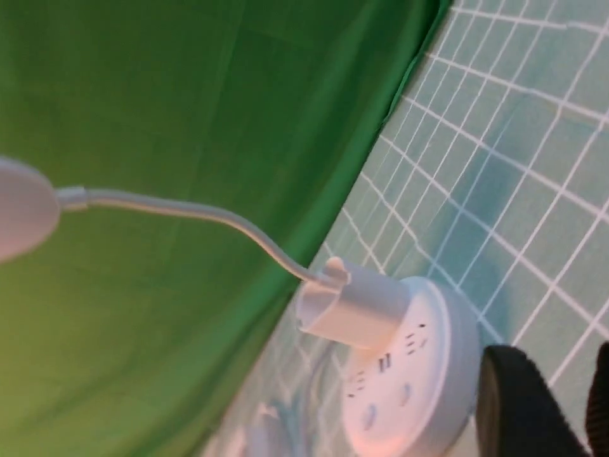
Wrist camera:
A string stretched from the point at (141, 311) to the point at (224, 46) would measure 0.33 m.
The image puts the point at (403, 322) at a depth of 0.41 m.
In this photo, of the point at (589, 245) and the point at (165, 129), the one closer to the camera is the point at (589, 245).
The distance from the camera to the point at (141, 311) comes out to 0.72 m.
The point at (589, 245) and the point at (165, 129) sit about 0.45 m from each other.
